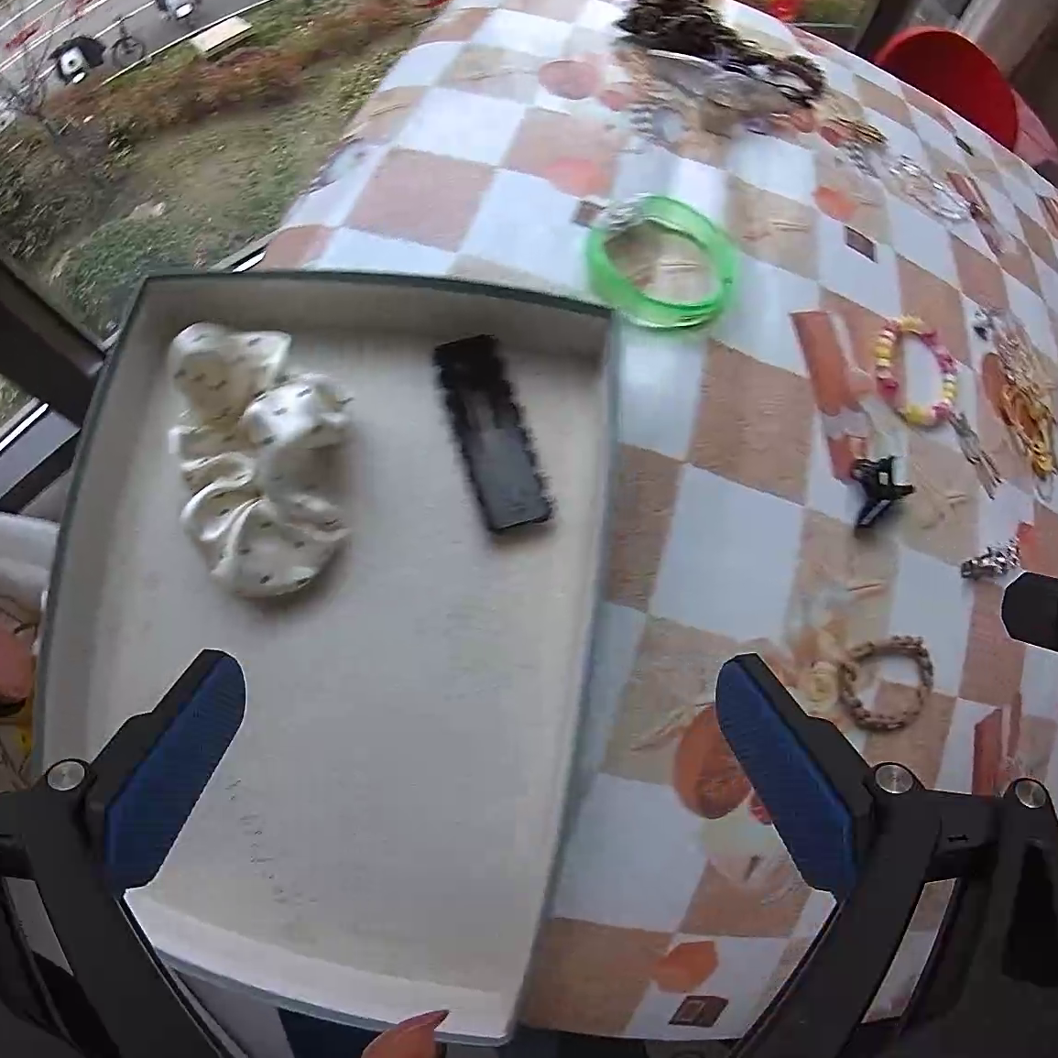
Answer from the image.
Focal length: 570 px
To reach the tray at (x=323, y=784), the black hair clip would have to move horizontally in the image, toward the left.
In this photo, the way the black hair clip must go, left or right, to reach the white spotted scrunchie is left.
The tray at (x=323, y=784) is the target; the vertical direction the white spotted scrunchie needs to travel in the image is down.
